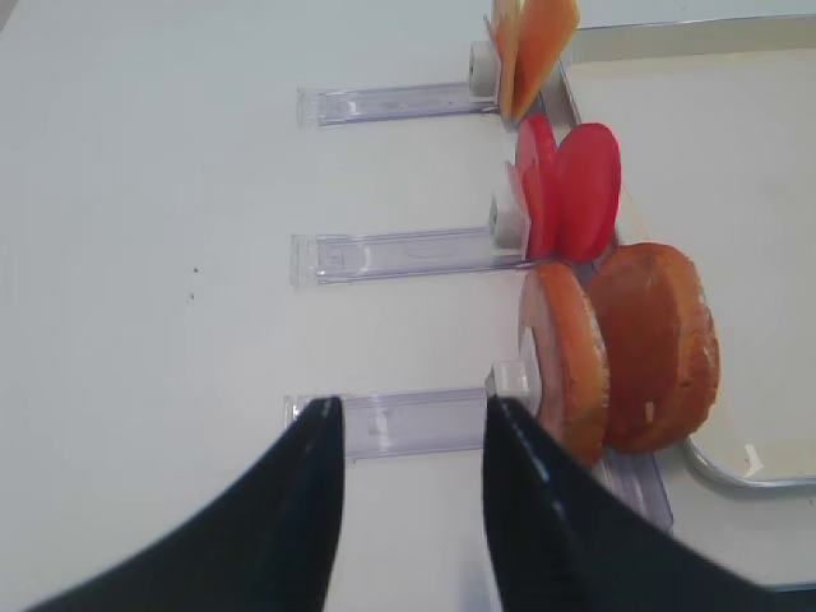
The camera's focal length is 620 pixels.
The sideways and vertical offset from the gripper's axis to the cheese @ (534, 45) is 9 centimeters right and 6 centimeters up.
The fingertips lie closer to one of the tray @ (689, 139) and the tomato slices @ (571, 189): the tomato slices.
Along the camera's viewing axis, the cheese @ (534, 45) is 42 centimeters out.
